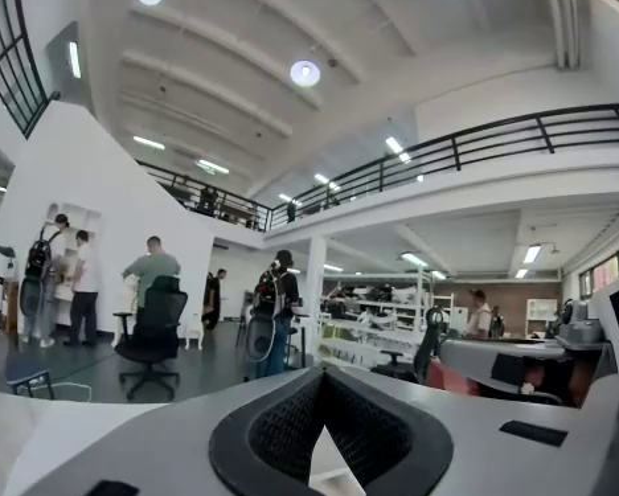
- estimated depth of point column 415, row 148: 286.7 cm
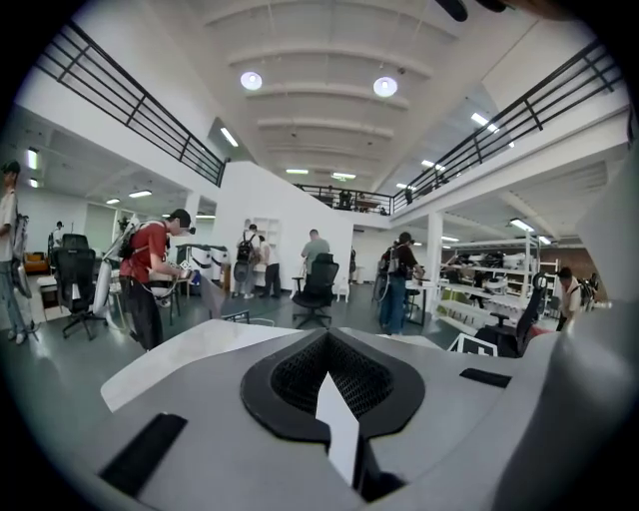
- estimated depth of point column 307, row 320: 212.1 cm
